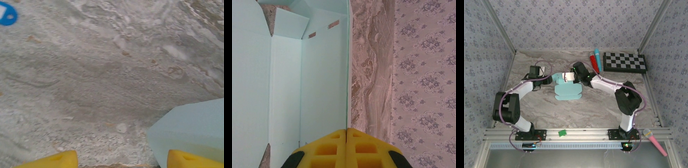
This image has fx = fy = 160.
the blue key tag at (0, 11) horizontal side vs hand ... Left
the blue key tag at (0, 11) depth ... 6 inches
